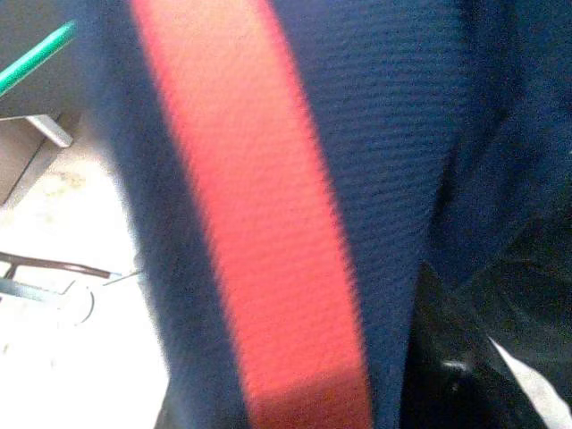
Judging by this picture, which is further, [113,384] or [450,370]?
[113,384]

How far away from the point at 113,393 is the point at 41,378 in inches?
7.26

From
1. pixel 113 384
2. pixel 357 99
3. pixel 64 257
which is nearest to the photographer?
pixel 357 99

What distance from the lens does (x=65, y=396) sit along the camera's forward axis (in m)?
0.742

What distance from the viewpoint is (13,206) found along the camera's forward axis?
1.076 m

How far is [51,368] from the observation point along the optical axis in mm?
779

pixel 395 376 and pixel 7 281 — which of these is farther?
pixel 7 281

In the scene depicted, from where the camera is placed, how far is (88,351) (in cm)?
78.0

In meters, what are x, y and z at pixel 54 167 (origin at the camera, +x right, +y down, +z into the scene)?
(-0.743, -0.144, 1.140)

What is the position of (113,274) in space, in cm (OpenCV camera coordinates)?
(-42.3, 14.6, 86.6)

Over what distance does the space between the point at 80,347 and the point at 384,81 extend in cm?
92.7

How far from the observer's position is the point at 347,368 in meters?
0.055

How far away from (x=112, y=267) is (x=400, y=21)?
0.952 m

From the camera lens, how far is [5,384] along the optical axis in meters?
0.782

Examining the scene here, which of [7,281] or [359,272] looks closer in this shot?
[359,272]

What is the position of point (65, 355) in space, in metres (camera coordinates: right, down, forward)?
(-0.491, 0.309, 0.788)

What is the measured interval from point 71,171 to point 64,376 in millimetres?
622

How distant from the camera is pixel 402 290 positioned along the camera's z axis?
5.9 centimetres

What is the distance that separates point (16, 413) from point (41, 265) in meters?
0.299

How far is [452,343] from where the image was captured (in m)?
0.059

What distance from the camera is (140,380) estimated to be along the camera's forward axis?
2.383 ft

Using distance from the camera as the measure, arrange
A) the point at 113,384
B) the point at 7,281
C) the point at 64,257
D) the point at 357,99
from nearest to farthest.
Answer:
1. the point at 357,99
2. the point at 7,281
3. the point at 113,384
4. the point at 64,257
